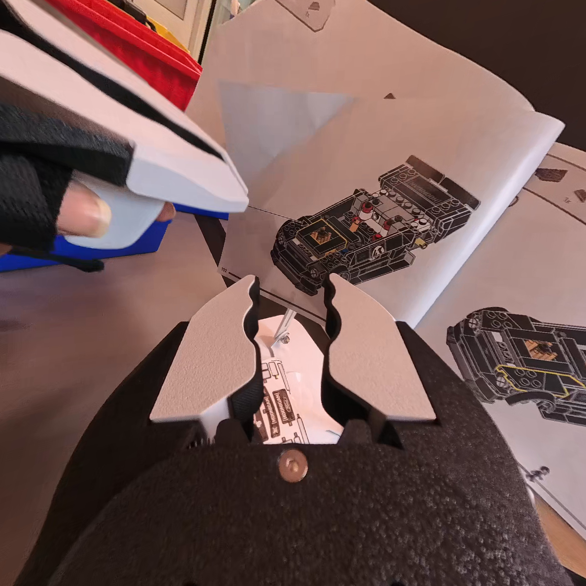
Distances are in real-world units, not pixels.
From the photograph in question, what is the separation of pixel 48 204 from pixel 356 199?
0.126 metres

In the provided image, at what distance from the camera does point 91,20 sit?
396 millimetres

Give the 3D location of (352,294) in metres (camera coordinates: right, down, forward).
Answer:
(0.026, 0.001, 0.108)

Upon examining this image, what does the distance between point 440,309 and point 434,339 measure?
18mm

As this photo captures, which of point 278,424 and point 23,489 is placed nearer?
point 23,489

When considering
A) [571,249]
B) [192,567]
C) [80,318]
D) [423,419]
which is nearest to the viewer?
[192,567]

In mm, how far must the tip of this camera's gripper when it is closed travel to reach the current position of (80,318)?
215

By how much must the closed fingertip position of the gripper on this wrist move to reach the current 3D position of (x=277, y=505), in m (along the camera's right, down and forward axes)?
(-0.003, 0.046, -0.100)

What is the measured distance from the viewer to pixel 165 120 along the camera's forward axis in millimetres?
97

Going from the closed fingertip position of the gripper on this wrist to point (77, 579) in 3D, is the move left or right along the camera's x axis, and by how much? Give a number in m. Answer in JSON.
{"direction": "left", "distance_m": 0.032}

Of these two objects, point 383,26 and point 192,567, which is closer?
point 192,567

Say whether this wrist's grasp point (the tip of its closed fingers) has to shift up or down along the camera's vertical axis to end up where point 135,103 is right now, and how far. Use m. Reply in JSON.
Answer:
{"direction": "up", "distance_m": 0.063}

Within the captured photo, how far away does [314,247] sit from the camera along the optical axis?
0.489 ft

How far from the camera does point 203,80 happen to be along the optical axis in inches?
6.30

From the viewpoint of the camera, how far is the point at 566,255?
0.370 ft

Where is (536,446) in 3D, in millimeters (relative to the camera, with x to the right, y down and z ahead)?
(122, 77, 123)

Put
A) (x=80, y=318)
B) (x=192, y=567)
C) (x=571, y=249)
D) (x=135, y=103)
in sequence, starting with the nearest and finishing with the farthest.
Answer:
(x=192, y=567) < (x=135, y=103) < (x=571, y=249) < (x=80, y=318)

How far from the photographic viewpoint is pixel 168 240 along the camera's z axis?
361 mm

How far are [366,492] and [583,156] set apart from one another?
0.165 meters

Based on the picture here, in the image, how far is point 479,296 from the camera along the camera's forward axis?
128mm

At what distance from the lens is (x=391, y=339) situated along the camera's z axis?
3.34 inches

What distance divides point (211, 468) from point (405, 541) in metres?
0.036

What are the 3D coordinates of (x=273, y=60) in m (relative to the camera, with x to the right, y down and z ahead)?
(-0.012, -0.137, 0.145)

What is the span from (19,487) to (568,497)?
29.8cm

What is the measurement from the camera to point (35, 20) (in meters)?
0.077

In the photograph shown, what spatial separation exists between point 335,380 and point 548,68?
17.9 centimetres

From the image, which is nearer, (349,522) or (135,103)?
(349,522)
